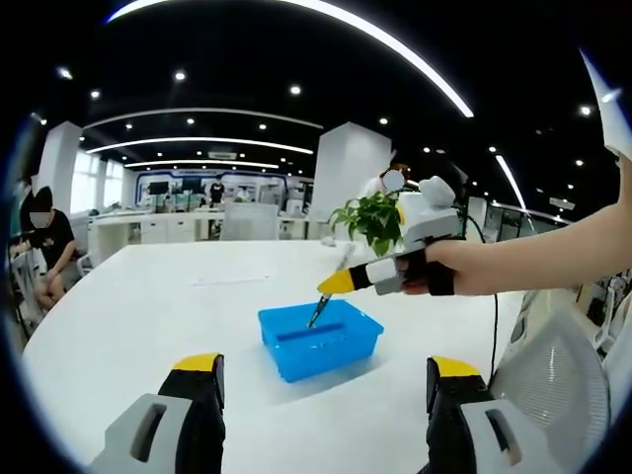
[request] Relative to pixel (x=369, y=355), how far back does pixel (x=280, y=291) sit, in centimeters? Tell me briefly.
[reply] Around 21.2 cm, I think.
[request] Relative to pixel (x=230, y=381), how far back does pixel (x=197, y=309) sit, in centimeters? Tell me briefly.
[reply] Around 15.1 cm, I think.
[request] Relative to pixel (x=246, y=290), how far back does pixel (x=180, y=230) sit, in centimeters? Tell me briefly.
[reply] Around 153.1 cm, I think.
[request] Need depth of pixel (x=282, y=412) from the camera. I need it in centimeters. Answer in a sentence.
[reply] The camera is 19.0 cm from pixel (x=282, y=412).
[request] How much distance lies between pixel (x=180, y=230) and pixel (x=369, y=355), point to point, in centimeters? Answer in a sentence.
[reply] They're about 256.3 cm apart.
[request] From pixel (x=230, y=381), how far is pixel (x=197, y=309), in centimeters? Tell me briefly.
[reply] 21.6 cm or so.
